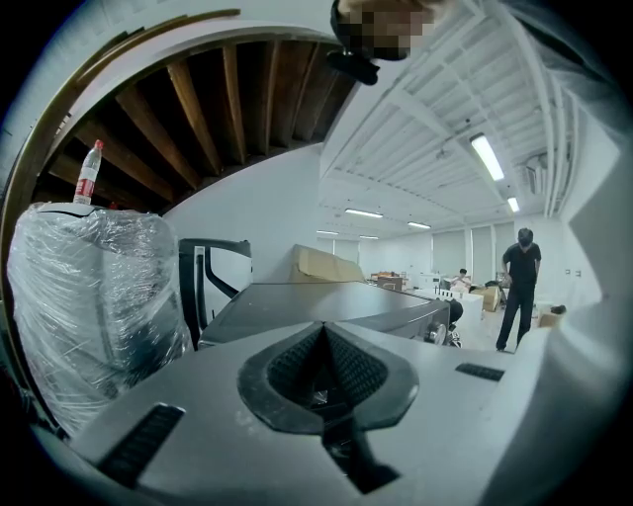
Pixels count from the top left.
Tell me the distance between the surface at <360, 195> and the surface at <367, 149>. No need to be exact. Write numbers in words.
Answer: One hundred forty-one centimetres
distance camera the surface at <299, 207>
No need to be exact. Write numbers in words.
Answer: One hundred sixty-two centimetres
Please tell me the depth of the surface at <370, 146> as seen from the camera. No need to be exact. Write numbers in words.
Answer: One hundred seventy-nine centimetres
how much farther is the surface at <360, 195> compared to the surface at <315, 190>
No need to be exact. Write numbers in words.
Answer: One hundred fifty-six centimetres
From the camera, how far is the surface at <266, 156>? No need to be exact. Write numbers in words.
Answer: One hundred forty-two centimetres
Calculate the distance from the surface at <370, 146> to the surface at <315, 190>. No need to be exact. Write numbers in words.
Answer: One hundred eight centimetres
